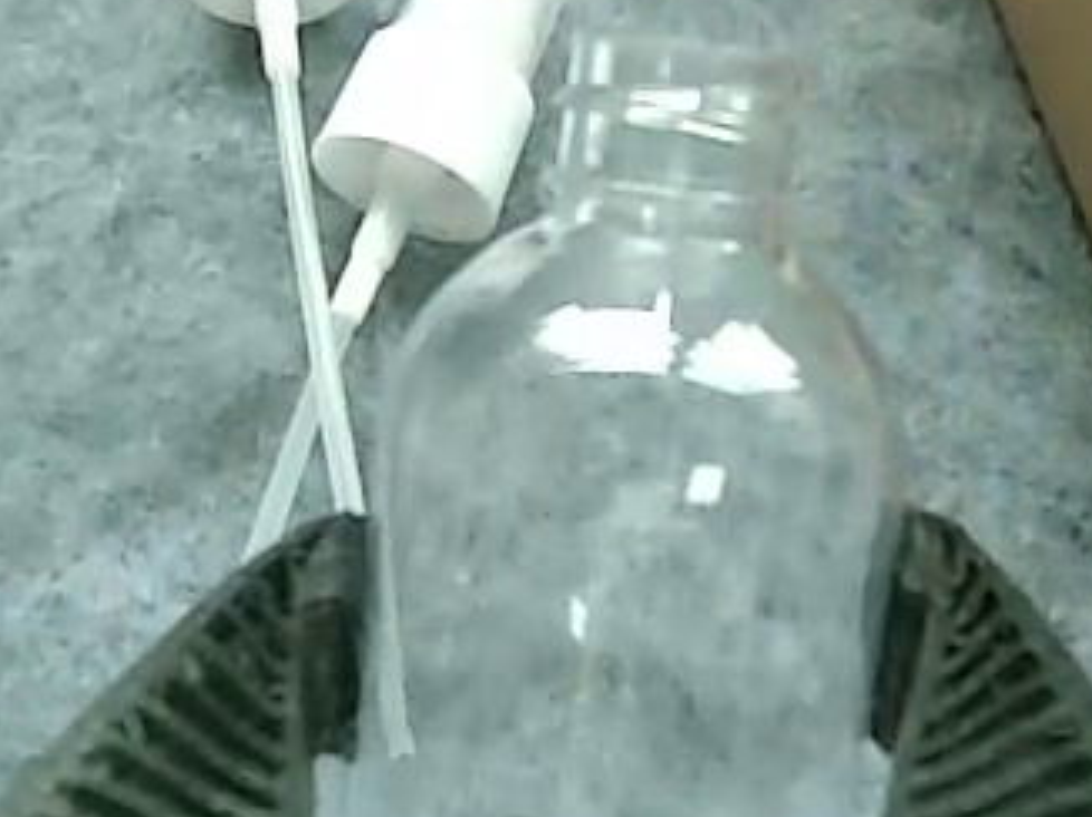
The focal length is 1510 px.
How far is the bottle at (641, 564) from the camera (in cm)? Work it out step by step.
Physical size ≈ 3.7 cm
Endpoints: (391, 550), (866, 578)
Apparent size = √((866 − 391)² + (578 − 550)²) = 476 px
Distance from the camera = focal length × physical size / apparent size = 1510 × 3.7 / 476 = 11.7 cm
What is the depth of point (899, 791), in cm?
9.7
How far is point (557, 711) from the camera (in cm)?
11.4
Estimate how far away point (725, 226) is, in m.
0.119
